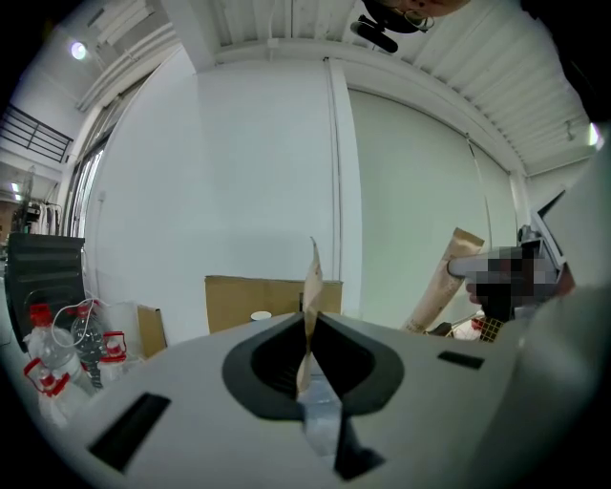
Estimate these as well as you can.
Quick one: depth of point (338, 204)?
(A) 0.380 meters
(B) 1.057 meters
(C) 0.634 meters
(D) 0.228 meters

C

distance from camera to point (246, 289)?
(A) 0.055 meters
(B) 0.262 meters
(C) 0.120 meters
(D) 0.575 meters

D

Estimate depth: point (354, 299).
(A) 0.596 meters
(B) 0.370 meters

A

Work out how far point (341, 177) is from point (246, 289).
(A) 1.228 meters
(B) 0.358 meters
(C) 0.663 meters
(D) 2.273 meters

C

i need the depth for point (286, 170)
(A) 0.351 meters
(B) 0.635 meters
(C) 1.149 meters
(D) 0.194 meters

B

